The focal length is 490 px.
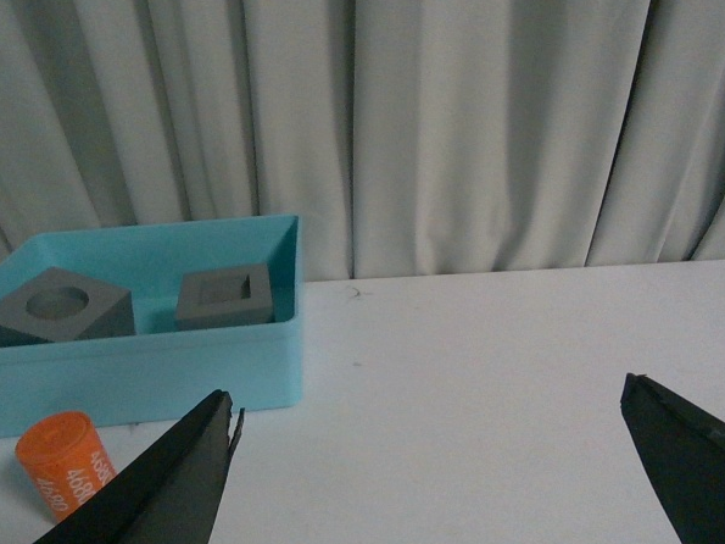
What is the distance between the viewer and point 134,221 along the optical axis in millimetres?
610

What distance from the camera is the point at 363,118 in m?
0.535

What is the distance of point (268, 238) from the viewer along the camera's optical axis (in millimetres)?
604

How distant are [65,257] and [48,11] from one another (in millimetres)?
268

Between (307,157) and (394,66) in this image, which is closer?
(394,66)

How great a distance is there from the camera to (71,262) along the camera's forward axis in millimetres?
598

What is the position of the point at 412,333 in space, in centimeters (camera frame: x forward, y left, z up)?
(55.2, -5.7, -7.0)

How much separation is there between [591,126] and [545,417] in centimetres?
33.1

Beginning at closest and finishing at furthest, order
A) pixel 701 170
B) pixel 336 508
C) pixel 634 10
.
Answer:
pixel 336 508 → pixel 634 10 → pixel 701 170

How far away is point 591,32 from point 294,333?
42.3cm

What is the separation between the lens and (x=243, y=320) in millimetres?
455

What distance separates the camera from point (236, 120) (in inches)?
21.45

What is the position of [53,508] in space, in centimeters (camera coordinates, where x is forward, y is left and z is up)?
(34.1, 22.1, -16.8)

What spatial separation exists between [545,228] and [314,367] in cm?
35.0

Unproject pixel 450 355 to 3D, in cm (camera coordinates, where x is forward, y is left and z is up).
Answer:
(51.8, -9.4, -9.0)

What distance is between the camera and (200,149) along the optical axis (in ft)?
1.821

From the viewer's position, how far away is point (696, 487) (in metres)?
0.079

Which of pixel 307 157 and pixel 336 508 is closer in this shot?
pixel 336 508

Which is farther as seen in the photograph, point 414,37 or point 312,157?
point 312,157

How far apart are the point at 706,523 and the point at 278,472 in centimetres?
36.5

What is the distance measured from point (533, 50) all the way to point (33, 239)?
0.604 metres

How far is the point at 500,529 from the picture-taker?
1.134ft

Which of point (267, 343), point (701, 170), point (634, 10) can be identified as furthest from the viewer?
point (701, 170)
